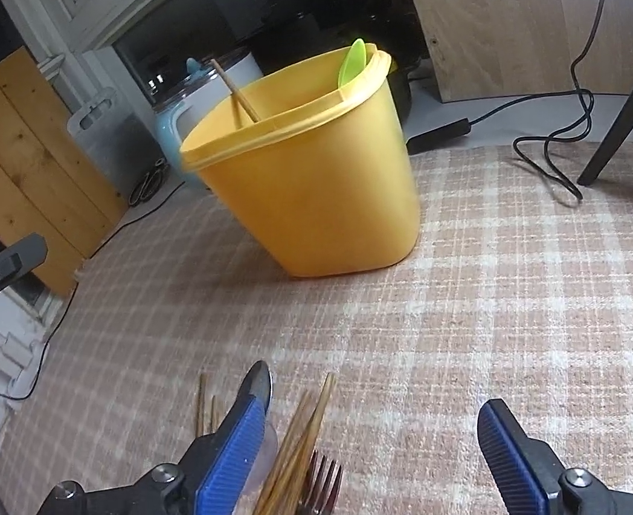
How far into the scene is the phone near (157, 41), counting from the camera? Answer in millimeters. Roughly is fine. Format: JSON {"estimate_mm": null}
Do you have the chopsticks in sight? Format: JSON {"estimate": true}
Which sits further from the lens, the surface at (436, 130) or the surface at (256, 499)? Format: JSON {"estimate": "surface at (436, 130)"}
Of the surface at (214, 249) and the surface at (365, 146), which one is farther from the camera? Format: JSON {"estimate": "surface at (214, 249)"}
